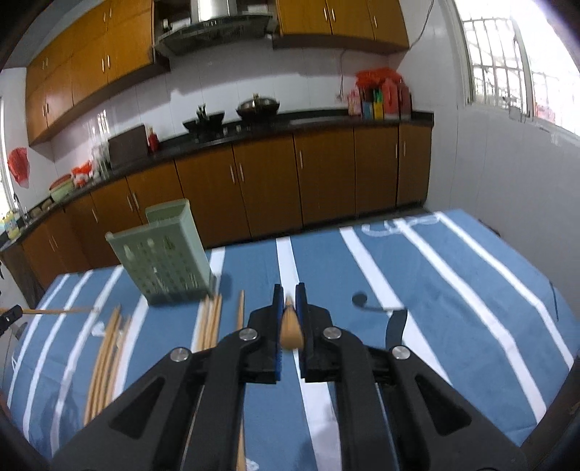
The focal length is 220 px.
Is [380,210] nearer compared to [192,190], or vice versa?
[192,190]

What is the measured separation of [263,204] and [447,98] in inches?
63.36

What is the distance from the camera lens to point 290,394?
0.190 meters

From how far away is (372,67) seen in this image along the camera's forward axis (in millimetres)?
1550

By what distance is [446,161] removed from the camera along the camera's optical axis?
1.343 metres

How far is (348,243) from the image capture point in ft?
1.353

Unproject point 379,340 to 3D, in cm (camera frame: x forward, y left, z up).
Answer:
(23.2, -10.8, -12.5)

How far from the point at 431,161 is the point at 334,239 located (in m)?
1.678

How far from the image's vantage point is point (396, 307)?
0.269 meters

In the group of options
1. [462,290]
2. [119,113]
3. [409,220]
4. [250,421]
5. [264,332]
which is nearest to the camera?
[264,332]

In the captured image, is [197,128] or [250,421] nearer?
[250,421]

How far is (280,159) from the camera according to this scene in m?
1.335

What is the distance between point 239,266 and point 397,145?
1.542 m

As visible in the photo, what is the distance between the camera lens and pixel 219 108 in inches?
61.08

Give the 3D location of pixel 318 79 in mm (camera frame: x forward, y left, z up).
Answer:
(1570, -256, 1353)

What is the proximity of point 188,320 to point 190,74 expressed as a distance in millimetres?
1921

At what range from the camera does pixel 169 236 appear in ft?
0.838

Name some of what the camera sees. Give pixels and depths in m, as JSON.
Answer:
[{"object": "blue striped tablecloth", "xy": [452, 290], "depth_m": 0.269}]
